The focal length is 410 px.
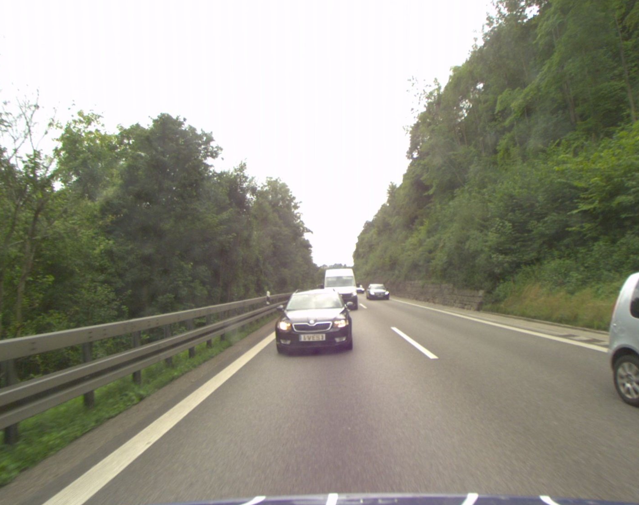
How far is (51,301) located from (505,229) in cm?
1880

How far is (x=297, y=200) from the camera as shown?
252ft

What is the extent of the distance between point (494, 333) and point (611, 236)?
22.9 ft

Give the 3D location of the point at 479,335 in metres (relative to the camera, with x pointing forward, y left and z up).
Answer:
(11.68, -4.65, -2.41)

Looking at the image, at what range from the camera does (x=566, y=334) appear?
575 cm

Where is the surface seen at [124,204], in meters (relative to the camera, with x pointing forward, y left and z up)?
(18.90, 8.64, 2.05)

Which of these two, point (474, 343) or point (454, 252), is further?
point (454, 252)

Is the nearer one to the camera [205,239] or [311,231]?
[205,239]

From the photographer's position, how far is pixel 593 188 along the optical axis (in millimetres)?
16049

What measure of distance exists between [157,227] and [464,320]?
15.1 m

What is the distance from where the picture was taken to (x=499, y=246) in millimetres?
18967

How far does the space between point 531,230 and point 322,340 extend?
14768 millimetres

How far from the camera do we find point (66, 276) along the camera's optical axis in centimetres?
1465

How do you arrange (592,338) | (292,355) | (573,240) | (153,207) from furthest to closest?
(153,207), (573,240), (292,355), (592,338)

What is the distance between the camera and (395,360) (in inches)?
332

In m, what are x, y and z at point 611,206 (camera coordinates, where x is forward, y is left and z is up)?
(14.86, -10.61, 1.62)

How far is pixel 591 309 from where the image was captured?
232 inches

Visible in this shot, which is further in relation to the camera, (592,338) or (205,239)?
(205,239)

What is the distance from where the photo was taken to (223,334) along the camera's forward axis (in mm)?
10512

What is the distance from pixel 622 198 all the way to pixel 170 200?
1842 centimetres

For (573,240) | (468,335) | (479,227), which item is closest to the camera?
(468,335)

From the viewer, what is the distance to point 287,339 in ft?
29.2

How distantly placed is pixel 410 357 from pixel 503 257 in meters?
11.7
